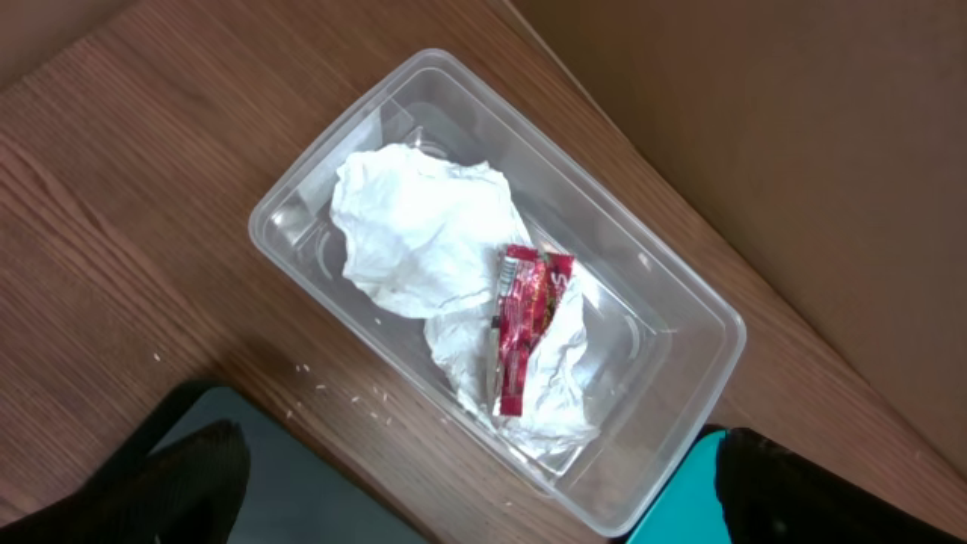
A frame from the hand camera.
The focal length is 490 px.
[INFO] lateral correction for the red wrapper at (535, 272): Right: 4.1 cm
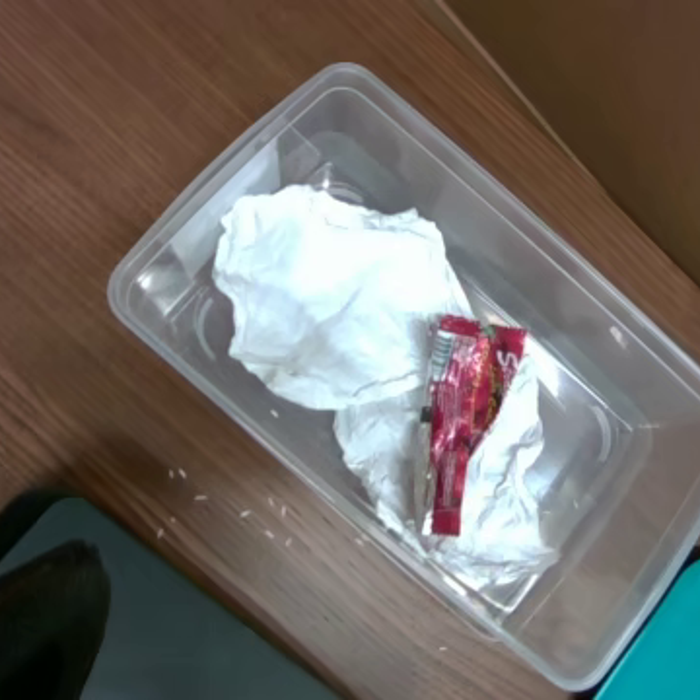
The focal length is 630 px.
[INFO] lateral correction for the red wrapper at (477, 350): Right: 4.1 cm
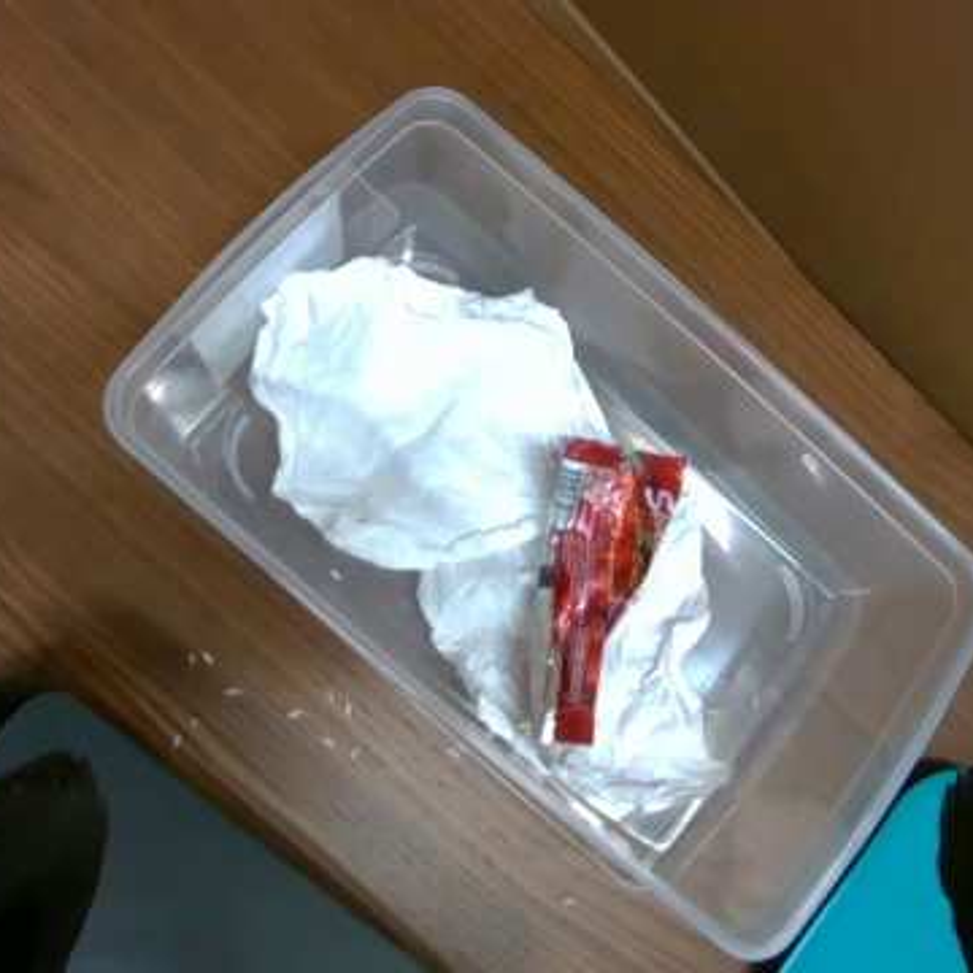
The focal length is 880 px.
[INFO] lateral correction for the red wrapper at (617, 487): Right: 4.0 cm
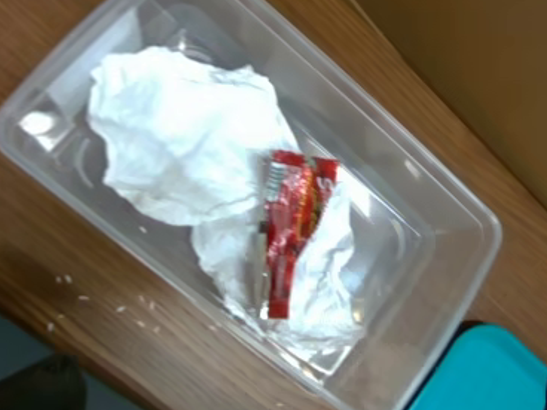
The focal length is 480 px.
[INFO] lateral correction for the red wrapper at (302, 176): Left: 1.3 cm
